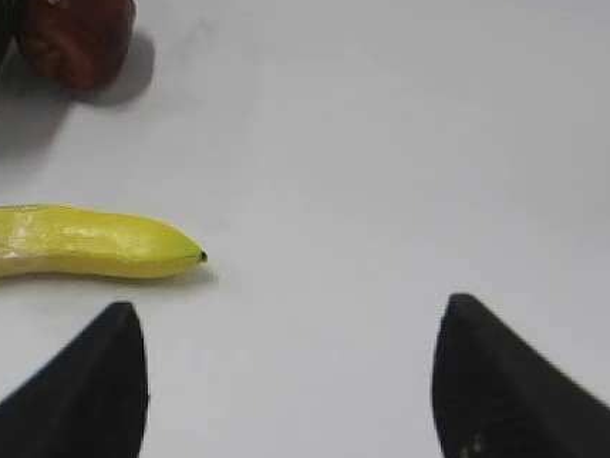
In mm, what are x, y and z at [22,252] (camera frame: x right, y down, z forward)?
(-147, 12, 364)

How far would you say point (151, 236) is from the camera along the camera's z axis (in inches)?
14.25

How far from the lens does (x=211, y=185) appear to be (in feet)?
1.408

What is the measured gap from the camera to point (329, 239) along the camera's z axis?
15.83 inches

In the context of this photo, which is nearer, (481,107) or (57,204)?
(57,204)

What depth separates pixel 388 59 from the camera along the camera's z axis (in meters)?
0.497

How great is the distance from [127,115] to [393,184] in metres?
0.184

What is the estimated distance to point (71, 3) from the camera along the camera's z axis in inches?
17.13

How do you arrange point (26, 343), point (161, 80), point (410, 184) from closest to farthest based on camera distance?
point (26, 343) < point (410, 184) < point (161, 80)

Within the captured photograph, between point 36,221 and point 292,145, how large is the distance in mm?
163

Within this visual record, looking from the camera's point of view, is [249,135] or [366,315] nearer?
[366,315]

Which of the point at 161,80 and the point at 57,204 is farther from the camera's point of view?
the point at 161,80

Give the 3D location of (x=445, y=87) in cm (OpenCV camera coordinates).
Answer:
(9.7, -9.7, 47.7)

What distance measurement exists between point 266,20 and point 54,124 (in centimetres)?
17.5

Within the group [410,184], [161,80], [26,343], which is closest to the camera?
[26,343]

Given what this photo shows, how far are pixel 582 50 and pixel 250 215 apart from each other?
0.902ft

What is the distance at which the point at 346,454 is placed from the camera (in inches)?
13.06

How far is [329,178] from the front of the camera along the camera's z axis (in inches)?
16.92

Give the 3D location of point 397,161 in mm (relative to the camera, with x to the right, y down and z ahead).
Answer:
(58, -43, 437)

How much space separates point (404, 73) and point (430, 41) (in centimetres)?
4.0

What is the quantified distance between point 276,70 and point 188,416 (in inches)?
9.99

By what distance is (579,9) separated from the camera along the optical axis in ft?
1.747

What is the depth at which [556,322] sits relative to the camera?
0.367m
